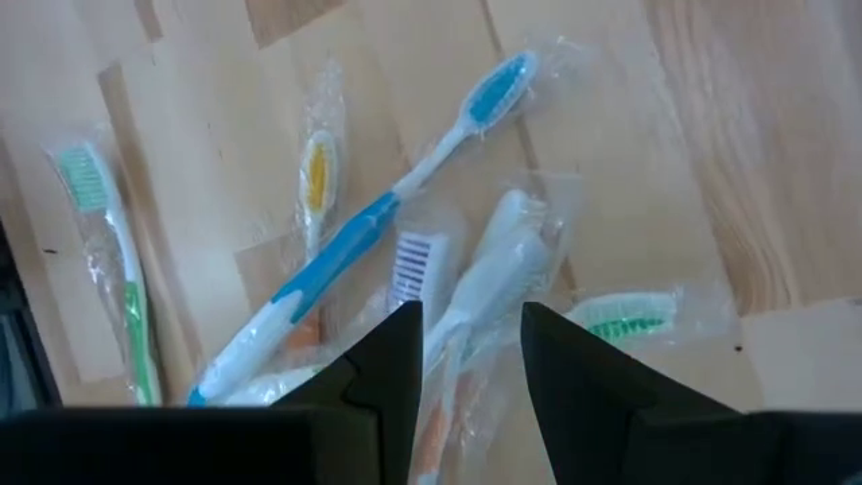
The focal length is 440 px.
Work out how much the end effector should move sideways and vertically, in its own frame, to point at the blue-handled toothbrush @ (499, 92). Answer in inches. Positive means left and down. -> [-0.4, -2.0]
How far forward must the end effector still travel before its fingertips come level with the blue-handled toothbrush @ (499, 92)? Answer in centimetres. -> 5.2
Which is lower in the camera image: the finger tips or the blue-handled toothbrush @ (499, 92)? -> the finger tips
